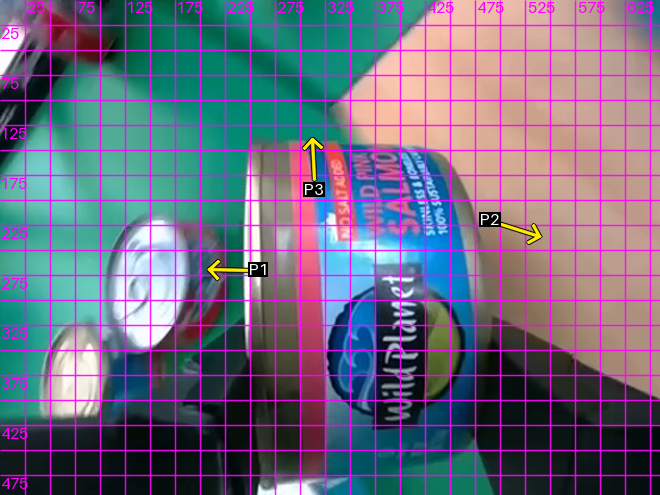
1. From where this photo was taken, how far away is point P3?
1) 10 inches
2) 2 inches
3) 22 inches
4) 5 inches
1)
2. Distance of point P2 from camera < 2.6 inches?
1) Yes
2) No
2)
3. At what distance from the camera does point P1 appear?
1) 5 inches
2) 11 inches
2)
